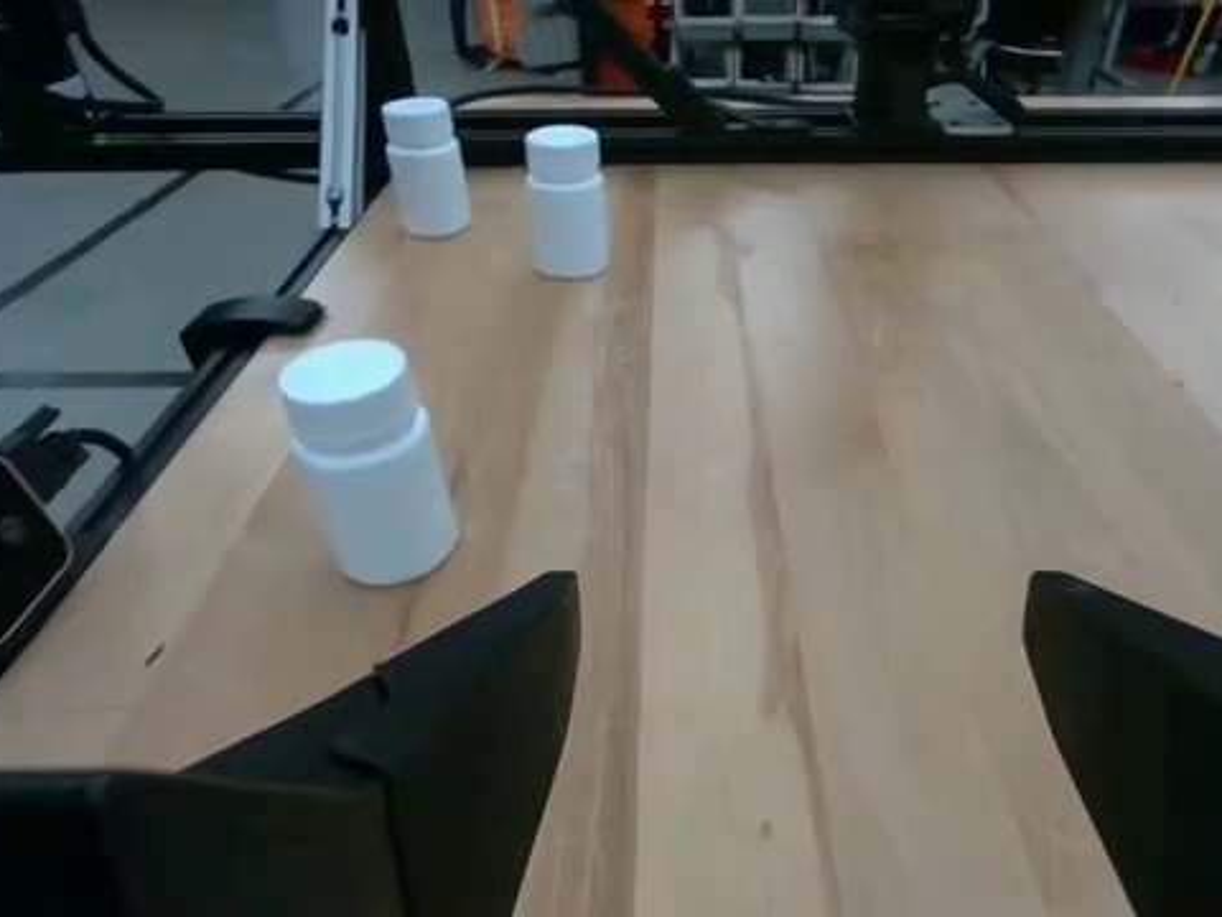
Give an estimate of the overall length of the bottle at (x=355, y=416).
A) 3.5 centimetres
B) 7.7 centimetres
B
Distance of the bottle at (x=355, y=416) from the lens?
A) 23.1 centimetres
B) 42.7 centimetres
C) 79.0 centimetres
A
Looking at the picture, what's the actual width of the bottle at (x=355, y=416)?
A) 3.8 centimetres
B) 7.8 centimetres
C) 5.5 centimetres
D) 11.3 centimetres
A
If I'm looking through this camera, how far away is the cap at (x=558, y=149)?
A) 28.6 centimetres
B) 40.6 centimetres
B
